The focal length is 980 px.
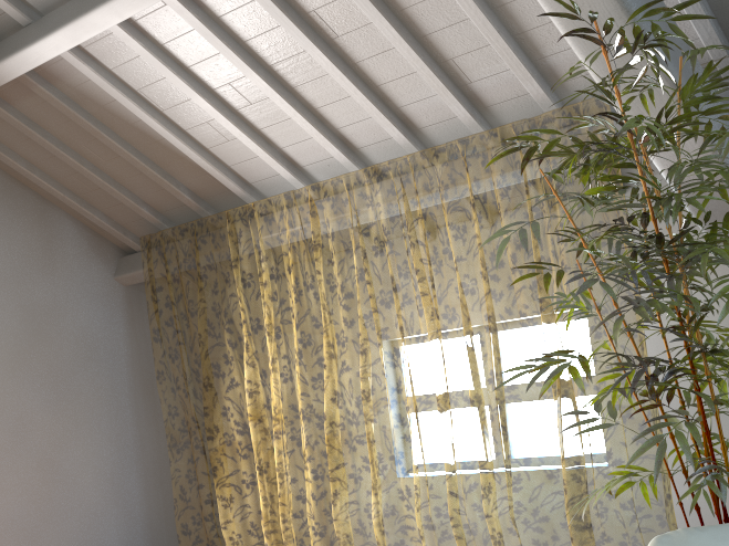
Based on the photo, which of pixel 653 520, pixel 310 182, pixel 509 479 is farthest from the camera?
pixel 509 479

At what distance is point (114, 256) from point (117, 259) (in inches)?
1.3

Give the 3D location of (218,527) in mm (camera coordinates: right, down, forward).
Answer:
(-2564, 4488, 16932)

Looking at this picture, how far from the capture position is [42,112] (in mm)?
6053

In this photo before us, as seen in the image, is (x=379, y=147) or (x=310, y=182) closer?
(x=379, y=147)

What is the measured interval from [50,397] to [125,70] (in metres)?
2.46

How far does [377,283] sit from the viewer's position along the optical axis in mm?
14943

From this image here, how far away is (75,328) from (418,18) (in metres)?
3.54

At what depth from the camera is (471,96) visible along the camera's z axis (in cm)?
536

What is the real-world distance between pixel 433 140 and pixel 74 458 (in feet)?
11.0

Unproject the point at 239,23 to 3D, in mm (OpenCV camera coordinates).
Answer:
(-649, -1288, 5112)

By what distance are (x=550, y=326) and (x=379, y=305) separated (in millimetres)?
5479

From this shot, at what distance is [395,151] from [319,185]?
954 cm

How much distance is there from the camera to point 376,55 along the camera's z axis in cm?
518

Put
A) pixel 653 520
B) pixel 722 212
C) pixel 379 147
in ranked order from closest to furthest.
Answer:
pixel 722 212
pixel 379 147
pixel 653 520

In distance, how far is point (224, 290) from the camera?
1709 cm

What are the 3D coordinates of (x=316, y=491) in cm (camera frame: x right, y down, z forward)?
(-75, 345, 1533)

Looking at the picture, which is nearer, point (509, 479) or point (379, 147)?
point (379, 147)

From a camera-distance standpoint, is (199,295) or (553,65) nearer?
(553,65)

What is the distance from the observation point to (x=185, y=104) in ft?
18.9

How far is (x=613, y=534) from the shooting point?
1189 cm

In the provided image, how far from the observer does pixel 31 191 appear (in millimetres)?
6887

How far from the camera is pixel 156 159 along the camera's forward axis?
6.32 m
